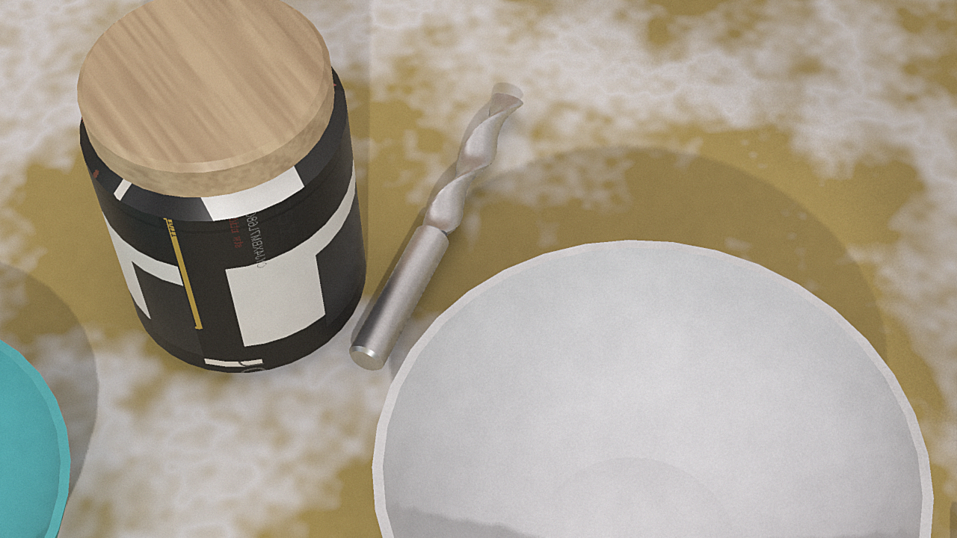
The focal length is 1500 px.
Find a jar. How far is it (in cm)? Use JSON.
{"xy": [225, 178], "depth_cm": 42.8}
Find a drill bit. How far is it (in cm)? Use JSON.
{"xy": [428, 243], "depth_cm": 52.6}
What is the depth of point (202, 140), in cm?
42.9
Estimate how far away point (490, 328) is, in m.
0.467
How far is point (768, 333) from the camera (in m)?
0.469
